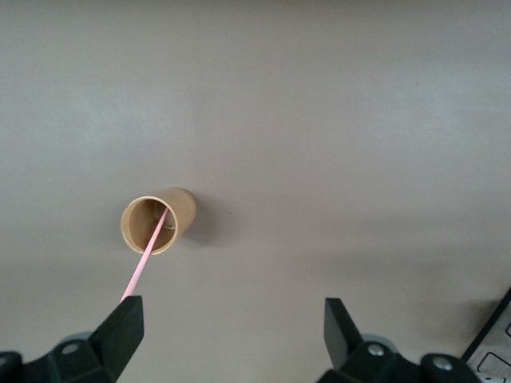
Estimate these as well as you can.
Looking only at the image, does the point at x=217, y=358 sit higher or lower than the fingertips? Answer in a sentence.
In the image, the point at x=217, y=358 appears lower than the fingertips.
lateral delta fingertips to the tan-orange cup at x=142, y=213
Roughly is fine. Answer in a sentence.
The horizontal offset in the image from the tool tip to the tan-orange cup at x=142, y=213 is 0.16 m left.
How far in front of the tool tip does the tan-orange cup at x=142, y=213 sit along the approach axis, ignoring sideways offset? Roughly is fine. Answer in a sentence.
In the gripper's forward direction, the gap from the tips to the tan-orange cup at x=142, y=213 measures 0.31 m.
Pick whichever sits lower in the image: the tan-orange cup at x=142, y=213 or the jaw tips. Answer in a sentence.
The jaw tips are lower in the image.
